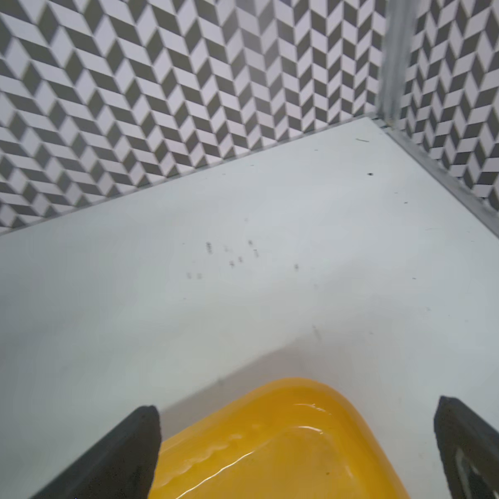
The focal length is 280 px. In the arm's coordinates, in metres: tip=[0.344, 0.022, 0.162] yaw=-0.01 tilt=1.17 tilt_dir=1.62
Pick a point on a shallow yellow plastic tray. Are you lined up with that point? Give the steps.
Shallow yellow plastic tray: at (290, 442)
Going straight down, the gripper lands at: (302, 467)
Gap right in the image ≈ -0.008 m
Gap up in the image ≈ 0.014 m
Image right, in the arm's axes = (cos(yaw), sin(yaw)) = (cos(-0.01), sin(-0.01)) = (1.000, -0.010)
Image up, in the arm's axes = (-sin(yaw), cos(yaw)) = (0.010, 1.000)
Move = gap right * image right + gap up * image up = -0.008 * (1.000, -0.010) + 0.014 * (0.010, 1.000) = (-0.008, 0.014) m
New position = tip + move = (0.344, 0.022) + (-0.008, 0.014) = (0.336, 0.036) m
Distance to move = sqrt((-0.008)^2 + 0.014^2) = 0.016 m
Lined up (within 0.02 m)? 0.016 < 0.02, so yes
